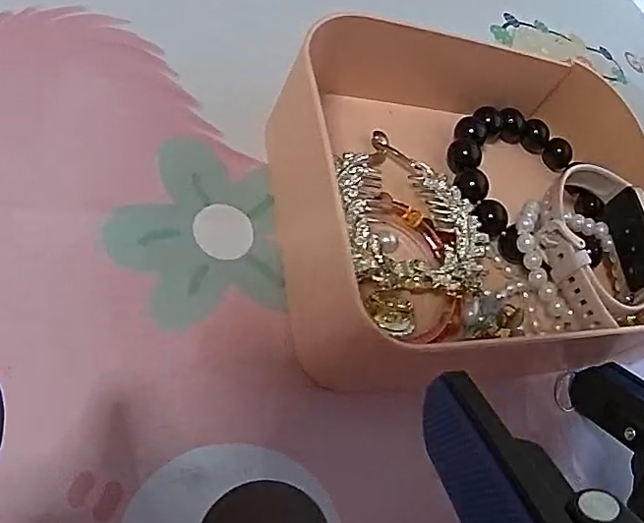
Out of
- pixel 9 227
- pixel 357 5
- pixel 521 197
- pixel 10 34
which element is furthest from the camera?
pixel 357 5

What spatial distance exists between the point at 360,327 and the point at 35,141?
129 mm

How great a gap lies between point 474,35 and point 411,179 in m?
0.136

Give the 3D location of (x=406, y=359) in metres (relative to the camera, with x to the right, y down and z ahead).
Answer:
(0.024, 0.027, 0.168)

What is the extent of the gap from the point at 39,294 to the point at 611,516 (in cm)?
16.2

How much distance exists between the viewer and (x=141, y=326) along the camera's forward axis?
18.0 centimetres

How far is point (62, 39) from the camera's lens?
215 mm

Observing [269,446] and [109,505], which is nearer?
[109,505]

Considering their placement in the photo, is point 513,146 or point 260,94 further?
point 513,146

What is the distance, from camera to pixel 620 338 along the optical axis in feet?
0.664

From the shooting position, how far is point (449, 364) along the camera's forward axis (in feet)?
0.594

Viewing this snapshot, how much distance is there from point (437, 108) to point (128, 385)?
0.187 meters

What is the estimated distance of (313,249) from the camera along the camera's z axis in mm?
186

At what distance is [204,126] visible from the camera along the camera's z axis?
223 millimetres

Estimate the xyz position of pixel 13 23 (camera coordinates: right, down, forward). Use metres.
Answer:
(-0.123, -0.097, 0.209)

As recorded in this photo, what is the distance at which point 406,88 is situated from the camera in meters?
0.259

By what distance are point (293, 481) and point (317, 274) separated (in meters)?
0.064

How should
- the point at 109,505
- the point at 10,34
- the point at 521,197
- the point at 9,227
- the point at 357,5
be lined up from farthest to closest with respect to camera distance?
the point at 357,5
the point at 521,197
the point at 10,34
the point at 9,227
the point at 109,505

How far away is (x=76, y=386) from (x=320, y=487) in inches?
3.18

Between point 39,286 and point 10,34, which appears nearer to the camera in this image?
point 39,286

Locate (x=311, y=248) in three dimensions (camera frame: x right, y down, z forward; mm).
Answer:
(-3, -4, 186)

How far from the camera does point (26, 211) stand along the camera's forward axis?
180 mm

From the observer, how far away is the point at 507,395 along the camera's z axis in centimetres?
22.4
